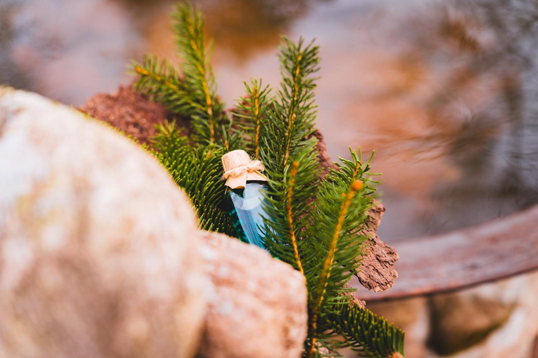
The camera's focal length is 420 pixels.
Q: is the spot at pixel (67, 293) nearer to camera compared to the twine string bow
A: yep
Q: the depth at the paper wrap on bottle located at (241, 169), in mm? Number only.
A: 281
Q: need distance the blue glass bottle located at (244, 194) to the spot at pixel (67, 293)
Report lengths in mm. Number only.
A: 136
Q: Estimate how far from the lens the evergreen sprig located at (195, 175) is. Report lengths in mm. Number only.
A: 292
